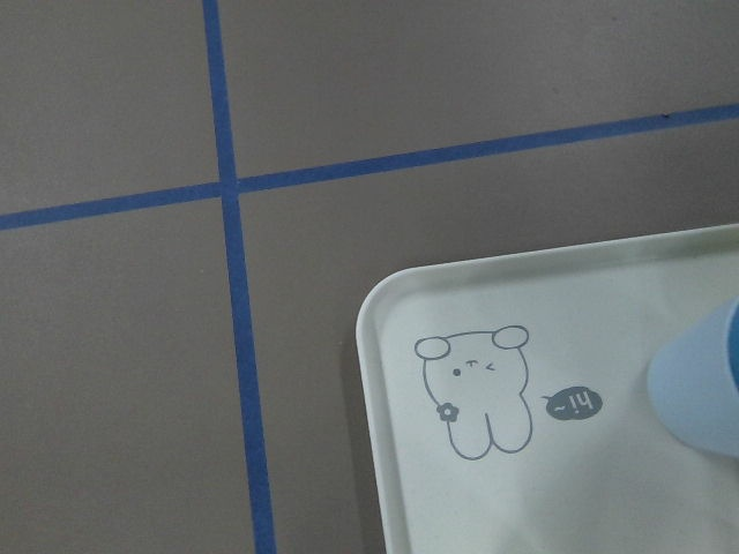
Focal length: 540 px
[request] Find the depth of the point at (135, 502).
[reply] approx. 10.3 inches
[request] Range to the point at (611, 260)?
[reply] approx. 11.5 inches
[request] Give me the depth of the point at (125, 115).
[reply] approx. 12.9 inches
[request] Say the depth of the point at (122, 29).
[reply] approx. 13.7 inches
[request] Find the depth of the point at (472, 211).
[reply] approx. 12.0 inches
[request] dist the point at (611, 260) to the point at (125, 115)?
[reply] approx. 11.7 inches
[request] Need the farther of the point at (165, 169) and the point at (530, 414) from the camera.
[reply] the point at (165, 169)
